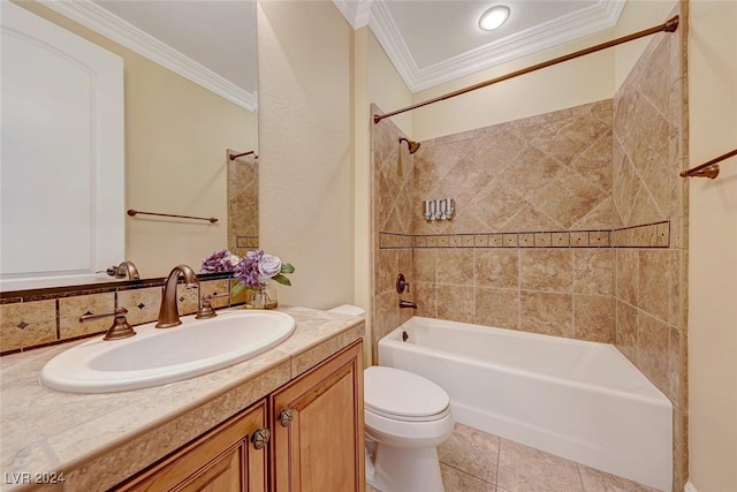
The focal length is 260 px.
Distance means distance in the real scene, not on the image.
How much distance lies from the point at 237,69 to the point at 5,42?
620 mm

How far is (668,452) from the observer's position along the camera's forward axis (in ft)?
3.65

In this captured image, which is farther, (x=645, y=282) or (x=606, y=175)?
(x=606, y=175)

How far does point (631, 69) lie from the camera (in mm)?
1486

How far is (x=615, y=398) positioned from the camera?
3.93 feet

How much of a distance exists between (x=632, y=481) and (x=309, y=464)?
4.98ft

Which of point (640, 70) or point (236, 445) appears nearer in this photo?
point (236, 445)

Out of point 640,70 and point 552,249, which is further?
point 552,249

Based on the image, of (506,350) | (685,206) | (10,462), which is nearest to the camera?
(10,462)

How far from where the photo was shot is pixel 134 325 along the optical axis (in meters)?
0.80

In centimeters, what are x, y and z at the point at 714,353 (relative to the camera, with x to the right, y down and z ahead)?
(121, 37, 91)

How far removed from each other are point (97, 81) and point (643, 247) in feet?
7.60

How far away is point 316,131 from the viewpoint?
146 centimetres

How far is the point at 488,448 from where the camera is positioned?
139 cm

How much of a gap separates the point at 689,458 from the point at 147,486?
1.80 meters

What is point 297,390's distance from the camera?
2.05 ft

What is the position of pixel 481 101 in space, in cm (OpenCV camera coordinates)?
(91, -115, 208)

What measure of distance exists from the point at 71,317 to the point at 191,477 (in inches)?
23.5

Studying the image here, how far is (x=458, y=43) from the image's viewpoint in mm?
1932

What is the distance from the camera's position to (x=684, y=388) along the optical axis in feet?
3.45

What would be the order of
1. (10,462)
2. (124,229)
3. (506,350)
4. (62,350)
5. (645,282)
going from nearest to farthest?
(10,462) → (62,350) → (124,229) → (645,282) → (506,350)

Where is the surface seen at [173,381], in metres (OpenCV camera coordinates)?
(-0.36, 0.25, 0.48)

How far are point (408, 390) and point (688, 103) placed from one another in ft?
5.57
